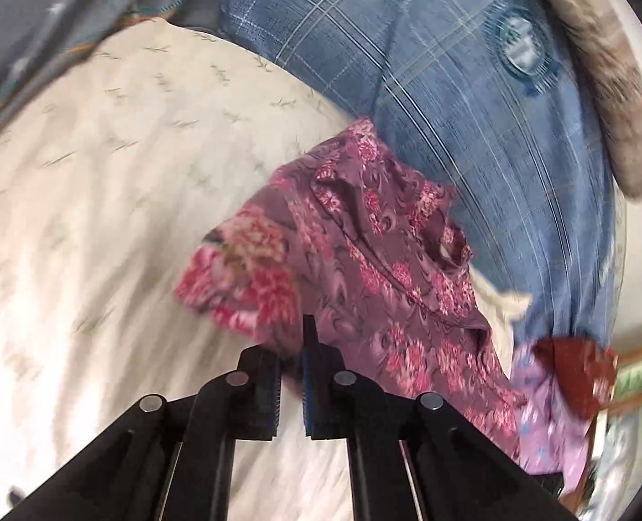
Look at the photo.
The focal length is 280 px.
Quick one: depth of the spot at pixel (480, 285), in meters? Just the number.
0.509
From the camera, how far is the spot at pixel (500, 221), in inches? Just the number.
17.1
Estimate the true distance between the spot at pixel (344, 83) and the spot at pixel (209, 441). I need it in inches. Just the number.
15.6
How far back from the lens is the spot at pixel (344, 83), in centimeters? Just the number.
32.4
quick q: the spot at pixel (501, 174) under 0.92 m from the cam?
Yes.
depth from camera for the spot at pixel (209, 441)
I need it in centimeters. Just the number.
5.5
